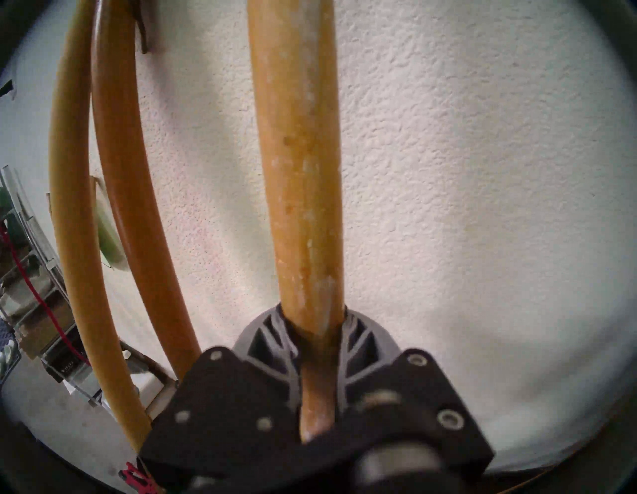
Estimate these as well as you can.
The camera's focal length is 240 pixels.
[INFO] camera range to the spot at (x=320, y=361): 4.3in
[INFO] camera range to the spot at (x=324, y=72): 2.7in
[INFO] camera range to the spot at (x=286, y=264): 3.7in
